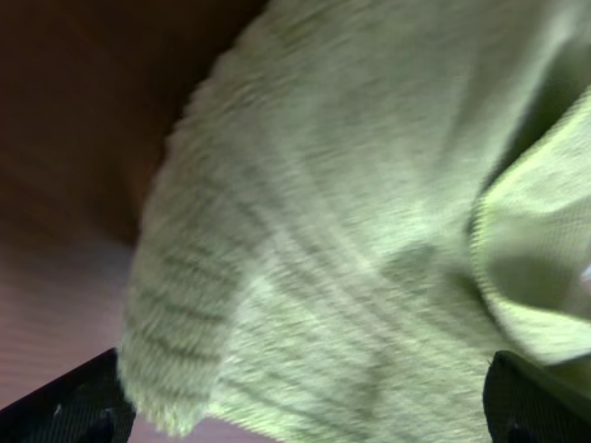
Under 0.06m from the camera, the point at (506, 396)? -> No.
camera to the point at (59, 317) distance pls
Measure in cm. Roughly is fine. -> About 10cm.
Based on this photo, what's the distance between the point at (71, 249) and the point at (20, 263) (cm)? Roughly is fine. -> About 1cm.
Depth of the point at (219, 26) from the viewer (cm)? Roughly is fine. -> About 8cm.
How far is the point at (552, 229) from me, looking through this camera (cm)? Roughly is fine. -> About 16cm.
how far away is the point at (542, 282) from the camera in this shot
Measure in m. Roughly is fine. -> About 0.16m.
